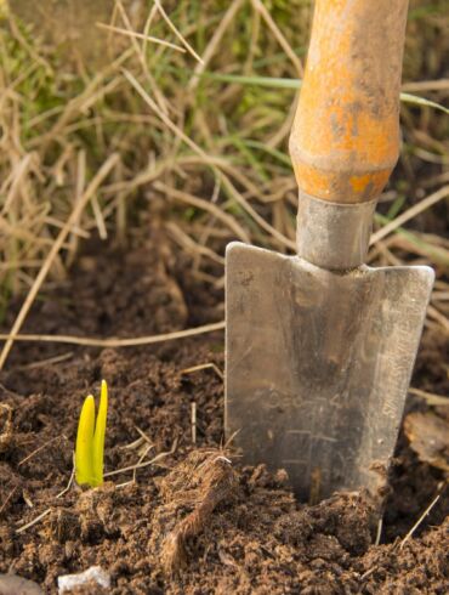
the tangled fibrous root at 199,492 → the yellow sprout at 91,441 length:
0.046 meters
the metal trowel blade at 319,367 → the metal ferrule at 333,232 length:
0.066 meters
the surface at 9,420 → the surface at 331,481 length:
0.143 meters
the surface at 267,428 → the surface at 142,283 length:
0.135 meters
